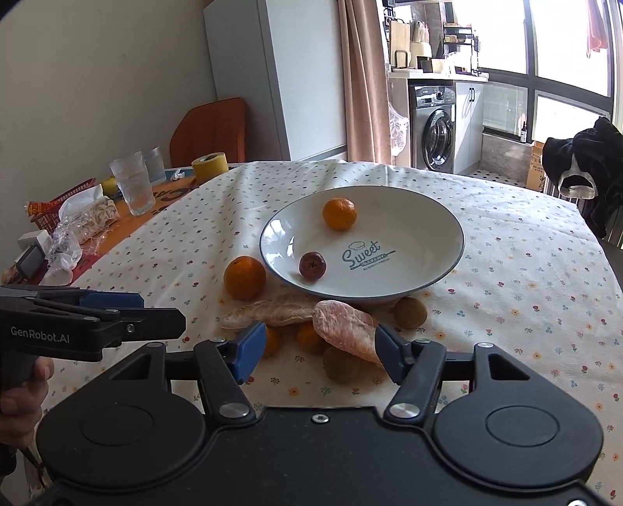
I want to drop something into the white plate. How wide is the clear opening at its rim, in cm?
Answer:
19.9
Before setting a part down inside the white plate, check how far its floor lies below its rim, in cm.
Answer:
3.3
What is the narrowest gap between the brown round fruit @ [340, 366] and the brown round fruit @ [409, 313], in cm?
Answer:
5.2
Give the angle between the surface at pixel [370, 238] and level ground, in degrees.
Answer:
4
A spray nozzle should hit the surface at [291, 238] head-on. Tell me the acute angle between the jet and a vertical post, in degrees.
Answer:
42
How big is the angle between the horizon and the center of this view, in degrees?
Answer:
35
